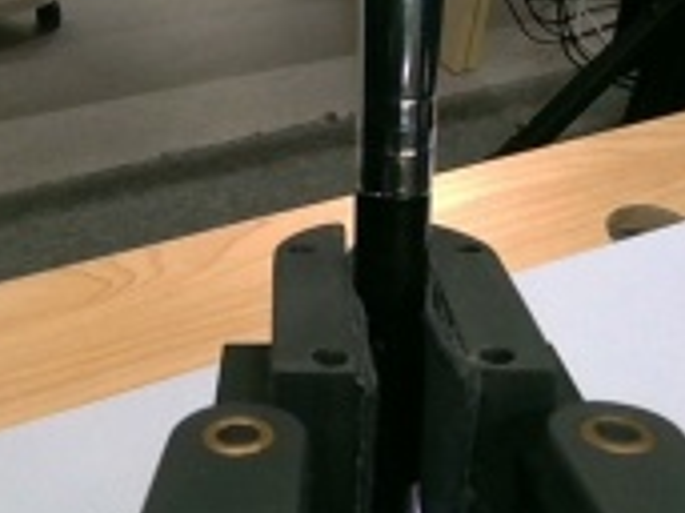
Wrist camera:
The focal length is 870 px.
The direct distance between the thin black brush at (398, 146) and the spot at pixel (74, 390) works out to 280 millimetres.
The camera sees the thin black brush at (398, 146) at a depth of 90 millimetres.
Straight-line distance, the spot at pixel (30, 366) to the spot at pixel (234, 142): 1172 millimetres.
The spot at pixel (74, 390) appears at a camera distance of 338 millimetres.
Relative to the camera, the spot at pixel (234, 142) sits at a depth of 1490 millimetres.
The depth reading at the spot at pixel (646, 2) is 1464 millimetres.
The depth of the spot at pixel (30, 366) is 345 millimetres.
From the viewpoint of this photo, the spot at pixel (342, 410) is 79 millimetres away.
